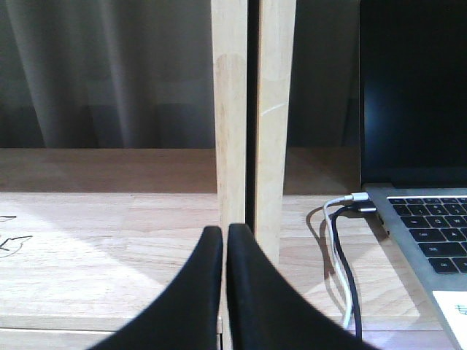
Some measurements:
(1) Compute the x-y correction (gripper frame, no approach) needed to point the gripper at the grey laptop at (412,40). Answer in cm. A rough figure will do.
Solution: 21 right; 5 up
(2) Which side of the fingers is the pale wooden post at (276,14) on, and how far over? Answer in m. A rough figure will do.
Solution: 0.03 right
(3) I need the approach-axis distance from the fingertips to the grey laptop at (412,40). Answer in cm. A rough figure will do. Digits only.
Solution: 32
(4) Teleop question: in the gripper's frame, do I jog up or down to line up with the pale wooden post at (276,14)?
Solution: up
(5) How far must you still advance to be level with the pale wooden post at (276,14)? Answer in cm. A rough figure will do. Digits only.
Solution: 10
